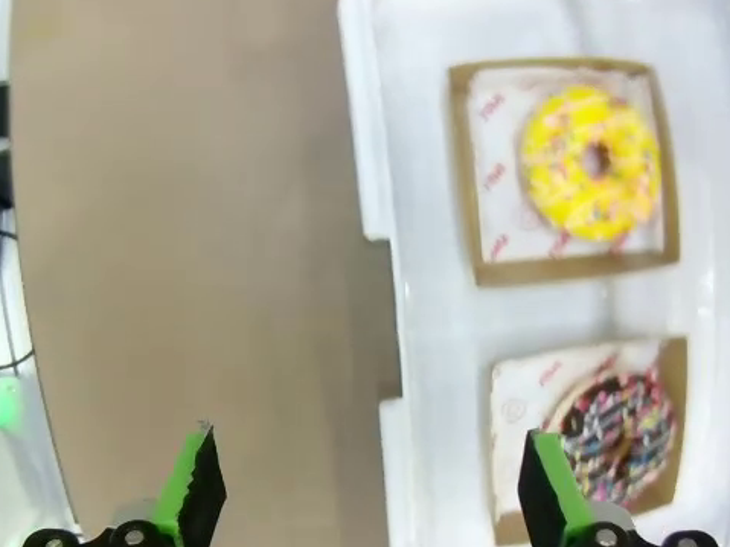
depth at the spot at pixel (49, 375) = 34.5 cm.
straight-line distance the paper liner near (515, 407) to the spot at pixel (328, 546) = 16.7 cm.
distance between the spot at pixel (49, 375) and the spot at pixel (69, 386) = 1.8 cm.
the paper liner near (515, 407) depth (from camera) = 34.3 cm.
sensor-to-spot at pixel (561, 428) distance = 32.7 cm.
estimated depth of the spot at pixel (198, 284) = 34.4 cm.
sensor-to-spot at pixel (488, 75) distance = 31.8 cm.
